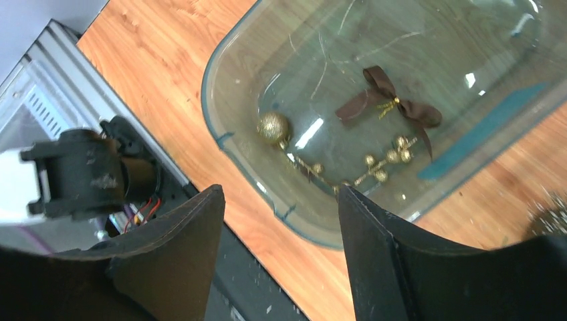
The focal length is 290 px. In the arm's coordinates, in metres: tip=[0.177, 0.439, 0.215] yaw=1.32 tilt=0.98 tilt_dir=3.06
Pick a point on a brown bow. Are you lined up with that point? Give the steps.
Brown bow: at (418, 112)
Spot straight below the gripper: (318, 187)
Gap right in the image ≈ 0.112 m
Gap up in the image ≈ 0.080 m
Image right, in the arm's axes = (cos(yaw), sin(yaw)) = (cos(1.32), sin(1.32)) = (0.248, 0.969)
Image up, in the arm's axes = (-sin(yaw), cos(yaw)) = (-0.969, 0.248)
Move = gap right * image right + gap up * image up = 0.112 * (0.248, 0.969) + 0.080 * (-0.969, 0.248) = (-0.050, 0.128) m
Goal = tip + move = (0.177, 0.439) + (-0.050, 0.128) = (0.127, 0.567) m
Distance to move = sqrt((-0.050)^2 + 0.128^2) = 0.137 m
Lined up (within 0.02 m)? 0.137 >= 0.02, so no
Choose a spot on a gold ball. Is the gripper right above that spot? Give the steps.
Gold ball: at (274, 126)
Spot straight below the gripper: (318, 187)
Gap right in the image ≈ -0.044 m
Gap up in the image ≈ 0.070 m
Image right, in the arm's axes = (cos(yaw), sin(yaw)) = (cos(1.32), sin(1.32)) = (0.248, 0.969)
Image up, in the arm's axes = (-sin(yaw), cos(yaw)) = (-0.969, 0.248)
Move = gap right * image right + gap up * image up = -0.044 * (0.248, 0.969) + 0.070 * (-0.969, 0.248) = (-0.079, -0.025) m
Goal = tip + move = (0.177, 0.439) + (-0.079, -0.025) = (0.098, 0.414) m
Distance to move = sqrt((-0.079)^2 + (-0.025)^2) = 0.083 m
Lined up (within 0.02 m)? 0.083 >= 0.02, so no
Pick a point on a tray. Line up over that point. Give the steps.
Tray: at (220, 67)
Spot straight below the gripper: (318, 187)
Gap right in the image ≈ -0.087 m
Gap up in the image ≈ 0.124 m
Image right, in the arm's axes = (cos(yaw), sin(yaw)) = (cos(1.32), sin(1.32)) = (0.248, 0.969)
Image up, in the arm's axes = (-sin(yaw), cos(yaw)) = (-0.969, 0.248)
Move = gap right * image right + gap up * image up = -0.087 * (0.248, 0.969) + 0.124 * (-0.969, 0.248) = (-0.142, -0.054) m
Goal = tip + move = (0.177, 0.439) + (-0.142, -0.054) = (0.035, 0.385) m
Distance to move = sqrt((-0.142)^2 + (-0.054)^2) = 0.152 m
Already lined up (within 0.02 m)? 0.152 >= 0.02, so no
